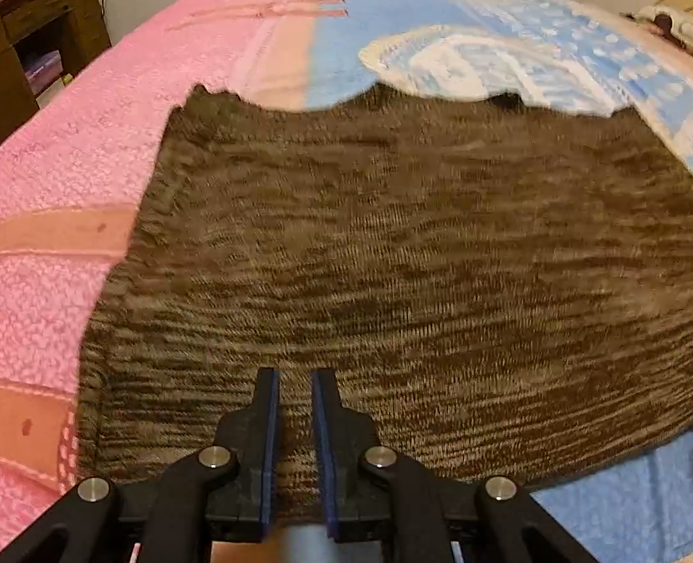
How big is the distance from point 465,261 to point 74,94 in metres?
0.424

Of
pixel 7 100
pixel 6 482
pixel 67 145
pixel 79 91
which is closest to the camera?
pixel 6 482

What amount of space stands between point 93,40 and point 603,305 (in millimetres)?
2241

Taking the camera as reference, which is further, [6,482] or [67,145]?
[67,145]

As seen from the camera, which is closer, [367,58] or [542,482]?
[542,482]

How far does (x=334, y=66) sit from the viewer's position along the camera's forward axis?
32.0cm

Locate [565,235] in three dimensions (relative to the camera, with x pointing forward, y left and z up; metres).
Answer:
(0.164, -0.104, 0.021)

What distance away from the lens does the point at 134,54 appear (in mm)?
388

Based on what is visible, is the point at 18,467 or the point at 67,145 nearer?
the point at 18,467

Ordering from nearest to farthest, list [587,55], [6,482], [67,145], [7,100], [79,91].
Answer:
[6,482], [67,145], [79,91], [587,55], [7,100]

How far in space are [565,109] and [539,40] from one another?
264 millimetres

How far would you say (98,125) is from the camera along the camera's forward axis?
0.255 m

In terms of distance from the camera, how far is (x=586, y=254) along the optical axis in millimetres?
158

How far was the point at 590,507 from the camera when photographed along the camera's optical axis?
111 millimetres

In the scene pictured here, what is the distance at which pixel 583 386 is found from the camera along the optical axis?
132 millimetres

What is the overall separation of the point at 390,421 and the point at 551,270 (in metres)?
0.091

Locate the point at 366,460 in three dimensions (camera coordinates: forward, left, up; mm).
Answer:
(76, -5, -37)

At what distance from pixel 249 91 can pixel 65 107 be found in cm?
20.7

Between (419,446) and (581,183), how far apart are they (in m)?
0.180

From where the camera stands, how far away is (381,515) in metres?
0.065

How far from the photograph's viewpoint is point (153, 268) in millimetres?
145

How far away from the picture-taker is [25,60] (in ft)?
3.518

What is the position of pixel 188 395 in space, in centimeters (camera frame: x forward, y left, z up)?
(12.2, 5.3, -3.9)
